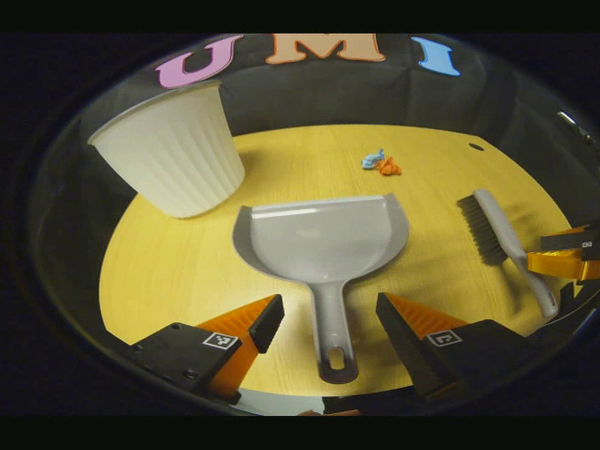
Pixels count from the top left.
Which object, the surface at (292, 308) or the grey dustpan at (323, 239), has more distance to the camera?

grey dustpan at (323, 239)

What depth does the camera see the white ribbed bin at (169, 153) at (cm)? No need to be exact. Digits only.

18

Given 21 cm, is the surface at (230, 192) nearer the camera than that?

No.

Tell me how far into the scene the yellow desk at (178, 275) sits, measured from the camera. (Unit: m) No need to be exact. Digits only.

0.22

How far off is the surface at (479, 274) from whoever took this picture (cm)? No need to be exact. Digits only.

15

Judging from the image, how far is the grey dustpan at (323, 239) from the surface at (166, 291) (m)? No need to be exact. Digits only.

0.22

